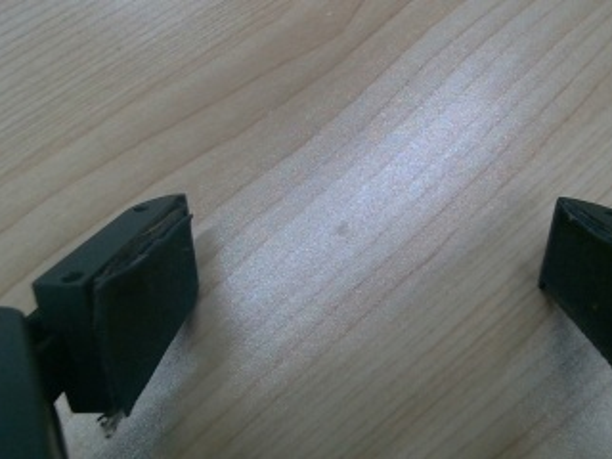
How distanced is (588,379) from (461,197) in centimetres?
5.3

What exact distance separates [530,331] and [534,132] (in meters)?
0.056

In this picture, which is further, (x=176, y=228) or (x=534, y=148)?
(x=534, y=148)

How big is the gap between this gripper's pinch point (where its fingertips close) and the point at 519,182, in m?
0.044

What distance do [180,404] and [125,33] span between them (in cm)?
10.7

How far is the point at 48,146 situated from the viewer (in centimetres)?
11.8

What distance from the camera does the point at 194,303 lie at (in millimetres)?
101

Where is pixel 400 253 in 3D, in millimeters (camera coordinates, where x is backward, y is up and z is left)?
(-104, -6, -24)

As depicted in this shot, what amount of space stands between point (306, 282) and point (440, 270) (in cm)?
3.4

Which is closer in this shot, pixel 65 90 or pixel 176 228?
pixel 176 228

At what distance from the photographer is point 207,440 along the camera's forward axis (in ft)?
0.306

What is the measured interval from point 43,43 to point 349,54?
9.1cm

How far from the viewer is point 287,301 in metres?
0.102

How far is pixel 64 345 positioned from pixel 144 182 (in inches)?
2.24

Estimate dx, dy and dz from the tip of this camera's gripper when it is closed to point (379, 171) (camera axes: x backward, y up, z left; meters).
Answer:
(-0.004, 0.011, -0.006)

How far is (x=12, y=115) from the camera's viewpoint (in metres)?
0.122

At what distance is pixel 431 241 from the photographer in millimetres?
104

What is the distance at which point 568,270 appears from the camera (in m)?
0.080

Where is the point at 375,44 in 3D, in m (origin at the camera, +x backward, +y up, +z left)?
(-0.124, 0.056, -0.021)

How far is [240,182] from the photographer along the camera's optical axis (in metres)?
0.112

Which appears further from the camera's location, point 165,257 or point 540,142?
point 540,142

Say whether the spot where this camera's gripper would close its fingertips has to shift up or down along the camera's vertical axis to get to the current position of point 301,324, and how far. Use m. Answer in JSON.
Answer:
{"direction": "down", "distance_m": 0.027}

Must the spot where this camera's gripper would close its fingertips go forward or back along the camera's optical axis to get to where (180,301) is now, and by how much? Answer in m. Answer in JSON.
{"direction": "back", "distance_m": 0.019}

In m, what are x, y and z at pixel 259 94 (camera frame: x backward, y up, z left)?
(-0.120, 0.039, 0.013)

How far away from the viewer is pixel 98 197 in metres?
0.113
